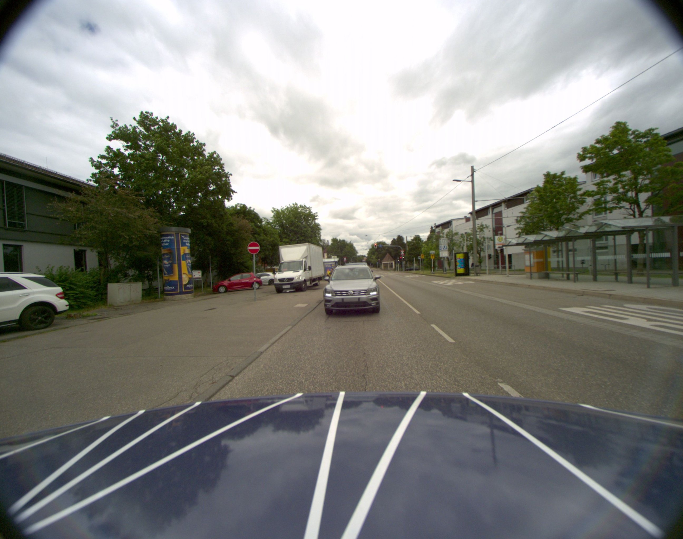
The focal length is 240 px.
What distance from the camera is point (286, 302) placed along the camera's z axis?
11.9 m

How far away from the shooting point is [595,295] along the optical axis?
9063 mm

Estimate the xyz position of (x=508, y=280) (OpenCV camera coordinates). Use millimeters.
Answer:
(11404, 575, 16486)

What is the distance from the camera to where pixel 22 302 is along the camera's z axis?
7039mm

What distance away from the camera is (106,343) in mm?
6067

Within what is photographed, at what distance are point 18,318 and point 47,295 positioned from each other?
37.2 inches

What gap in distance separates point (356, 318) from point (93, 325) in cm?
930

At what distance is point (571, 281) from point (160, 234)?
2321cm

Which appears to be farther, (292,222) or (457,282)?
(292,222)

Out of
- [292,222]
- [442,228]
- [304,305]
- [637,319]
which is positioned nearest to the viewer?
[637,319]

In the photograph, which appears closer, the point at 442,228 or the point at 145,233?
the point at 145,233

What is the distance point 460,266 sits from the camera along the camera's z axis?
2336cm

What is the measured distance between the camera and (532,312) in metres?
7.95

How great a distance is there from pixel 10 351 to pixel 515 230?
150 ft

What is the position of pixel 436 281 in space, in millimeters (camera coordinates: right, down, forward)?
(8685, 839, 22325)

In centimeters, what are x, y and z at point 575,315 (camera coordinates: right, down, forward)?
(691, 130, 713)

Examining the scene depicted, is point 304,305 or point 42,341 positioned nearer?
point 42,341

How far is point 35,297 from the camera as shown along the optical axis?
7351 millimetres

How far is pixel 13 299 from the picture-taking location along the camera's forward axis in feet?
22.6

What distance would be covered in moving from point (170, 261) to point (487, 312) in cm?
1551

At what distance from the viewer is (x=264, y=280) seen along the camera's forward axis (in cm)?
2512

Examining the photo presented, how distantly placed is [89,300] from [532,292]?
74.9 feet

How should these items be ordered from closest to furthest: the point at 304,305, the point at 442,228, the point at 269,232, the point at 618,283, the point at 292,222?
the point at 304,305, the point at 618,283, the point at 269,232, the point at 292,222, the point at 442,228
